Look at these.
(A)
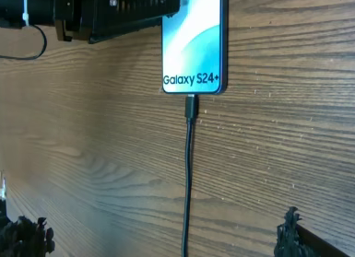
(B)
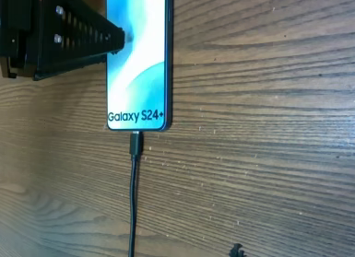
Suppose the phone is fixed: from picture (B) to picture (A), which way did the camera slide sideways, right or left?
Left.
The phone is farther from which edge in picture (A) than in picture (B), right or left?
Left.
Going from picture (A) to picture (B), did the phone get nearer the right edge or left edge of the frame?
Left edge.
